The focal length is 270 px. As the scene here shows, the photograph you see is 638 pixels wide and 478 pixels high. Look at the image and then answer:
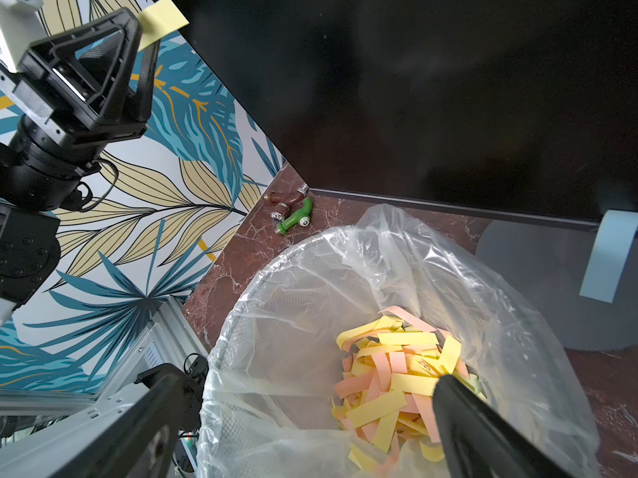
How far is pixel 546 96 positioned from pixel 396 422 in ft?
1.08

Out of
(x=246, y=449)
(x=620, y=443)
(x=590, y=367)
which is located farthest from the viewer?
(x=590, y=367)

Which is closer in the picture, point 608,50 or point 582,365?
point 608,50

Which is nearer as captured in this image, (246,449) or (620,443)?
(246,449)

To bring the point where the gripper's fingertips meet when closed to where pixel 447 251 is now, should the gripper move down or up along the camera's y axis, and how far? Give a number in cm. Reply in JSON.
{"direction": "up", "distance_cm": 4.2}

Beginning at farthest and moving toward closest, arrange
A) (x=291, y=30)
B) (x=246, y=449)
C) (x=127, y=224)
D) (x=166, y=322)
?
1. (x=166, y=322)
2. (x=127, y=224)
3. (x=246, y=449)
4. (x=291, y=30)

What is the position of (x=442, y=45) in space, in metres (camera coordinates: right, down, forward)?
(0.068, -0.099, 0.149)

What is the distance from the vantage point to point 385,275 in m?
0.22

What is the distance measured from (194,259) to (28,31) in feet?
1.81

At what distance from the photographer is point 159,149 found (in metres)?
0.55

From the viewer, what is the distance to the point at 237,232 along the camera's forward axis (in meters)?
0.69

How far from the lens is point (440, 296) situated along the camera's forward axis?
0.23m

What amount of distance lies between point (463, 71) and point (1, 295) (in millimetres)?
397

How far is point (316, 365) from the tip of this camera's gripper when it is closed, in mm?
263

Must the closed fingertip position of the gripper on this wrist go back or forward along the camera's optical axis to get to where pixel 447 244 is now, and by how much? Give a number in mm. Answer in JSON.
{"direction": "forward", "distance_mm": 86}

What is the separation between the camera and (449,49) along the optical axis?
5.90 inches

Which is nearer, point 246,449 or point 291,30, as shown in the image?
point 291,30

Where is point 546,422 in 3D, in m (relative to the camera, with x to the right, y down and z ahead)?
(0.106, 0.080, 0.132)

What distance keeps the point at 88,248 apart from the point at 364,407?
586mm

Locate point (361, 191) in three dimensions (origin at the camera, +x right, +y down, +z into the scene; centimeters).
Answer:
(5.3, -5.6, 33.9)

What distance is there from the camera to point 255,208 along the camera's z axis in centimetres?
70.3

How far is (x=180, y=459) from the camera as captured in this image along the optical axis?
0.48m

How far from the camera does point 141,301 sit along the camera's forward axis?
0.65 m

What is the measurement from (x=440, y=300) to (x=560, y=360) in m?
0.10

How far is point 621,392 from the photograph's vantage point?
314 millimetres

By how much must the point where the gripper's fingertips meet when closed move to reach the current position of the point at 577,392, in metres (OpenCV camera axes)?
(0.126, 0.019, 0.039)

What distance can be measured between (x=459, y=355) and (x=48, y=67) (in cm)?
45.8
